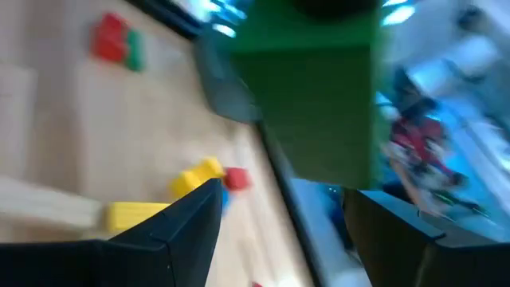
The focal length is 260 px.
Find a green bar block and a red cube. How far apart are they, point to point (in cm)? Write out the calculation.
Green bar block: pixel (133, 60), depth: about 34.0 cm
Red cube: pixel (236, 174), depth: about 36.9 cm
Gap in the image plane: about 20.3 cm
Depth gap = 36.9 - 34.0 = 2.9 cm
Straight-line distance = sqrt(gap in the image plane^2 + depth gap^2) = sqrt(20.3^2 + 2.9^2) = 20.5 cm
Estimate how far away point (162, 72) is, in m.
0.40
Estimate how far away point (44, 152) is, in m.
0.21
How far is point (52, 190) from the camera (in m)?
0.19
